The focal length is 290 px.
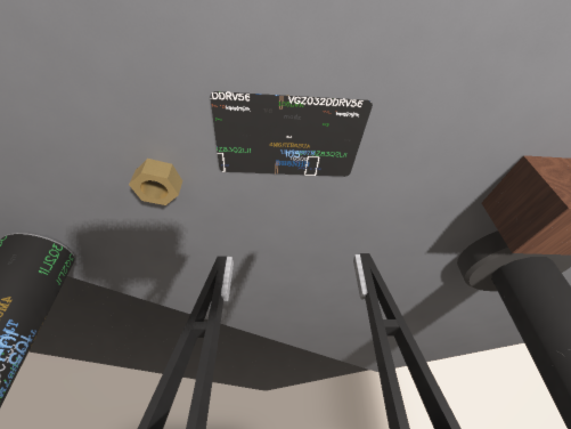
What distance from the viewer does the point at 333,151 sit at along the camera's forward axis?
18.0cm

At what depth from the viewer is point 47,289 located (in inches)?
8.82

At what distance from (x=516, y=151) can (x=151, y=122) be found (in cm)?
22.2

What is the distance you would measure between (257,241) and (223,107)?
0.126 metres

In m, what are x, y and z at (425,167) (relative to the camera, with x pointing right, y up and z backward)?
(0.092, 0.031, -0.193)

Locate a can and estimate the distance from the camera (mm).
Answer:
(22,300), 206 mm

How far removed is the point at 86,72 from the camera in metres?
0.141

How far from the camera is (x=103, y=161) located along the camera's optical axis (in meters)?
0.182

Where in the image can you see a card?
(287, 132)

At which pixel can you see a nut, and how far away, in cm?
[154,188], 19.4 cm

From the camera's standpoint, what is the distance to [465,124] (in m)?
0.169

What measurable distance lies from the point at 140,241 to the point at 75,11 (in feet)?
0.557

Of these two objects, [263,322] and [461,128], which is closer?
[461,128]

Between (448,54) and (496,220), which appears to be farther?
(496,220)

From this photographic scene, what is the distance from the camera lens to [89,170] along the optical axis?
18.8cm

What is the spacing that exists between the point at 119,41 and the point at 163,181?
0.245 feet

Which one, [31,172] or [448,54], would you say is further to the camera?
[31,172]

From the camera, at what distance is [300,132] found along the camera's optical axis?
0.169 metres

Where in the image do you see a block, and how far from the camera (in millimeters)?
(536,205), 177 millimeters

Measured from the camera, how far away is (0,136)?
0.167 metres

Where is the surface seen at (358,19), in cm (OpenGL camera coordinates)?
(3.2, 8.4, -12.7)
